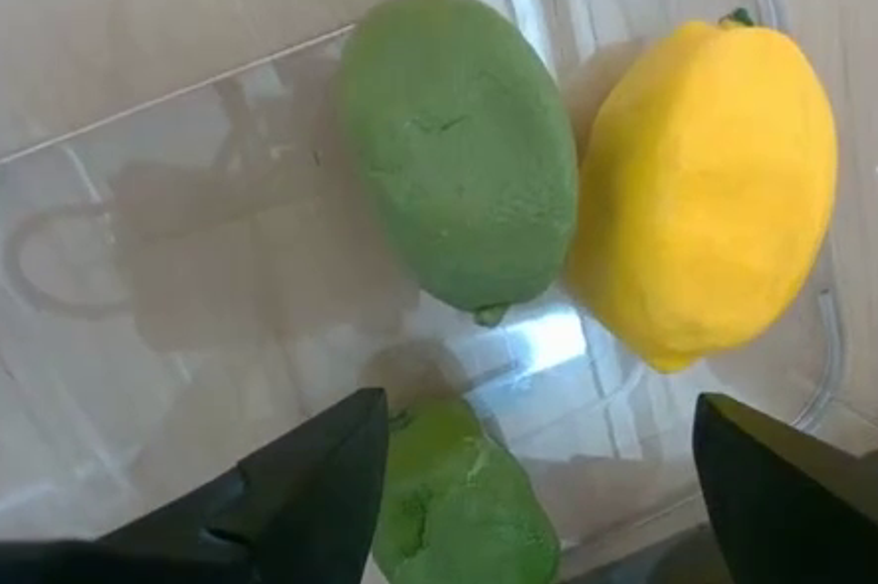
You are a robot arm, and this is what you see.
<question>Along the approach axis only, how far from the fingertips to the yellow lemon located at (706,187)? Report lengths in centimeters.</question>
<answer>2.2cm</answer>
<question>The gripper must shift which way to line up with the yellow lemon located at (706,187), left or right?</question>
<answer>Right</answer>
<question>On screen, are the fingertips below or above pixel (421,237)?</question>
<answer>Below</answer>
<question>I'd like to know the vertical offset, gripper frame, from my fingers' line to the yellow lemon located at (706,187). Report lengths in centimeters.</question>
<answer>Up 3.4cm</answer>
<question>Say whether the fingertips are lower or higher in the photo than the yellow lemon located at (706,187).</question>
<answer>Lower</answer>
